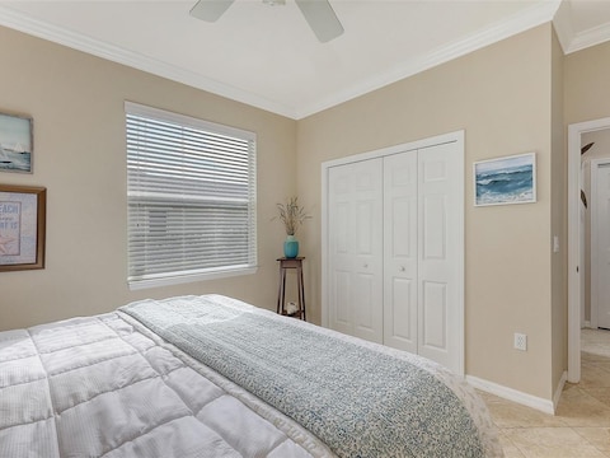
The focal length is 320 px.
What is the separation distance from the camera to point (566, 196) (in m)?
2.42

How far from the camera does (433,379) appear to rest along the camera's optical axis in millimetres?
1065

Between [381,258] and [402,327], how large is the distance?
2.13 feet

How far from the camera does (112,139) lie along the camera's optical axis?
2590mm

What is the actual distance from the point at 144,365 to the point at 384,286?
230cm

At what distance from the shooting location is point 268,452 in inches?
29.1

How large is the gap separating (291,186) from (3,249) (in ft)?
8.46

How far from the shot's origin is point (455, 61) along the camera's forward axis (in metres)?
2.55

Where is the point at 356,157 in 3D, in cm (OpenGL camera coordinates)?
(53, 73, -328)

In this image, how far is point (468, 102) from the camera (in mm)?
2475

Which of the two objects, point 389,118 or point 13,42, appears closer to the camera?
point 13,42

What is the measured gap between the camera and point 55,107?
236 cm

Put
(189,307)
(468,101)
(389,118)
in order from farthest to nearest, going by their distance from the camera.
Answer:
(389,118) → (468,101) → (189,307)

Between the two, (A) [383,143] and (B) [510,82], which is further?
(A) [383,143]

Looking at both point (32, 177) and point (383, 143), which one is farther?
point (383, 143)

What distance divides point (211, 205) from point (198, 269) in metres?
0.63

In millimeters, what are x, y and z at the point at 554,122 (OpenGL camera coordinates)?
(1724, 732, -2175)

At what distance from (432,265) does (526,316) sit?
2.45ft

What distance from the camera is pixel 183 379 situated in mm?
1106

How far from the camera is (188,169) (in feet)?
9.99

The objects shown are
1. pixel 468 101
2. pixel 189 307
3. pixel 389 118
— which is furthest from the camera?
pixel 389 118

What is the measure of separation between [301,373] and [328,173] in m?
2.75

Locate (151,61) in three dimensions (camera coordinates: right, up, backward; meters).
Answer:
(-1.28, 1.40, -2.76)
